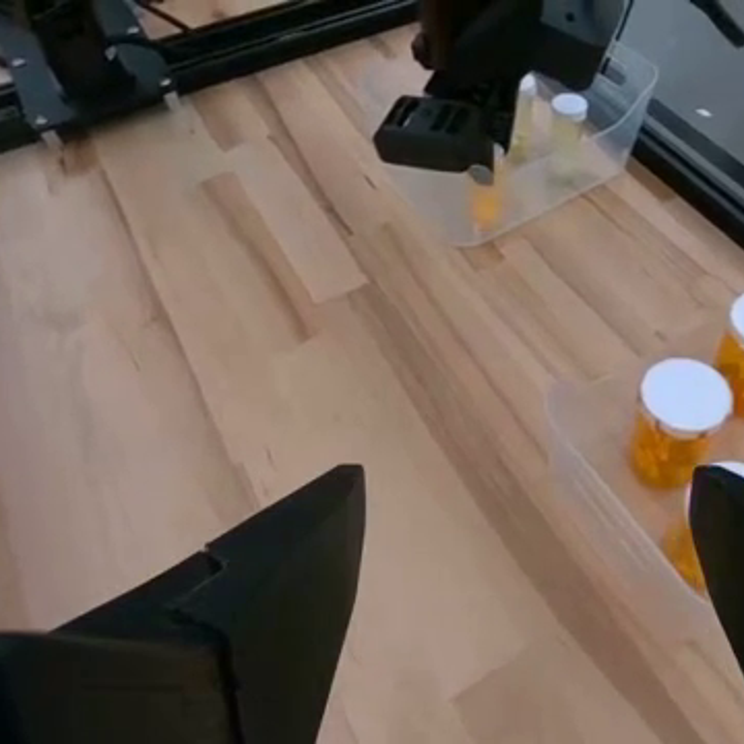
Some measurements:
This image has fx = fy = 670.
The physical width of the white cap seen at (x=687, y=395) comes out to 4.5 cm.
